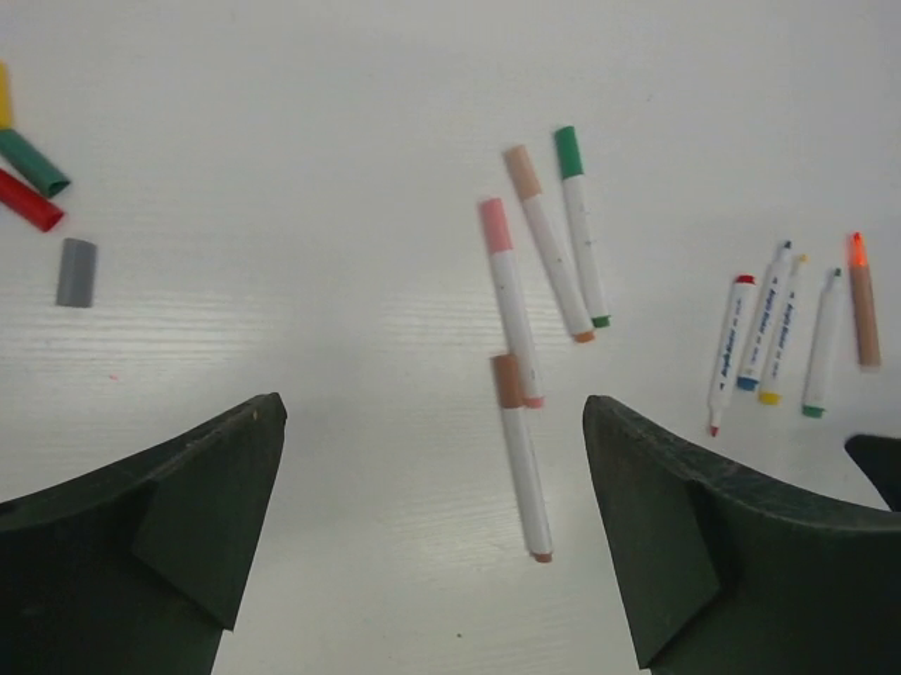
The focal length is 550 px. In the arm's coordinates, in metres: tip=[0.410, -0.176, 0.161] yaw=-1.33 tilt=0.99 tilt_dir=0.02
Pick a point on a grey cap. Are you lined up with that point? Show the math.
Grey cap: pixel (79, 253)
Where the gripper would land if lowered straight down: (356, 394)
Gap right in the picture ≈ -0.127 m
Gap up in the picture ≈ 0.066 m
Picture right, in the arm's axes = (cos(yaw), sin(yaw)) = (cos(-1.33), sin(-1.33)) = (0.238, -0.971)
Picture up, in the arm's axes = (-sin(yaw), cos(yaw)) = (0.971, 0.238)
Move = gap right × picture right + gap up × picture up = -0.127 × (0.238, -0.971) + 0.066 × (0.971, 0.238) = (0.034, 0.139) m
Target = tip + move = (0.410, -0.176) + (0.034, 0.139) = (0.444, -0.037) m
Distance to move = √(0.034² + 0.139²) = 0.143 m
Lined up (within 0.02 m)? 0.143 ≥ 0.02, so no
